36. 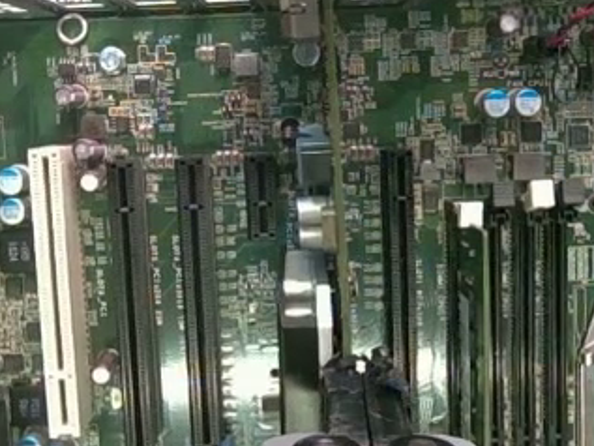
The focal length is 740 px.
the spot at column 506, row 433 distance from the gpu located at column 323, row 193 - 0.115 m.
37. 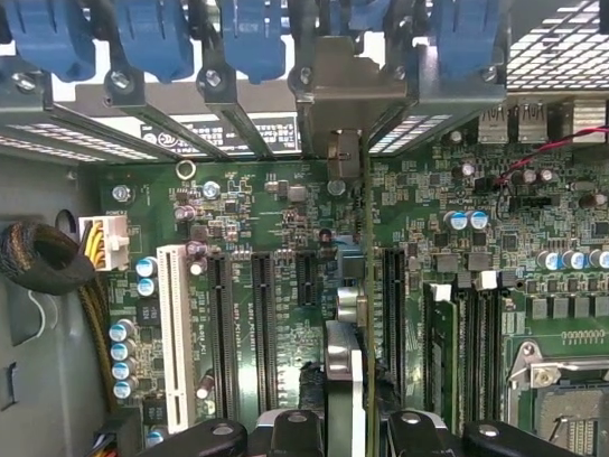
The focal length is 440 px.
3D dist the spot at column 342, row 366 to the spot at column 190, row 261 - 0.102 m.
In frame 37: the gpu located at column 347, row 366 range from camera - 0.129 m.
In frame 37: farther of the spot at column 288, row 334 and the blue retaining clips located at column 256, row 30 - The spot at column 288, row 334.
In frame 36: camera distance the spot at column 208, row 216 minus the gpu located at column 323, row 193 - 0.056 m.
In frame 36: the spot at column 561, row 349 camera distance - 0.233 m.
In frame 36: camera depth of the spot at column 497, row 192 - 0.210 m.
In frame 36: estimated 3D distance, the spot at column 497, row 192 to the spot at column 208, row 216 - 0.086 m.
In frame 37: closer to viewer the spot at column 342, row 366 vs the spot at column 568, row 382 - The spot at column 342, row 366.
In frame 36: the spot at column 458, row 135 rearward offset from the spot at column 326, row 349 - 0.060 m.
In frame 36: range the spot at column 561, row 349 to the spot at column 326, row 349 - 0.104 m.
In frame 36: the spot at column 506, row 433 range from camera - 0.237 m.
